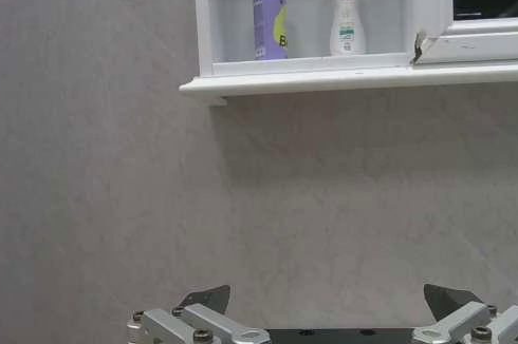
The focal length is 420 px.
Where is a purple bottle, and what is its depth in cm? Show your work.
Location: (267, 2)
Endpoints: (253, 15), (285, 14)
Span in pixels = √((285 - 253)² + (15 - 14)²) = 32 px
Actual span ≈ 4.3 cm
Depth = focal length × actual span / span in pixels = 420 × 4.3 / 32 = 56.4 cm
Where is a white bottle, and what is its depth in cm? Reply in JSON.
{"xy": [348, 36], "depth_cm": 56.2}
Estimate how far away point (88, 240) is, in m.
0.692
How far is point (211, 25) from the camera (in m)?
0.549
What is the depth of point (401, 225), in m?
0.643
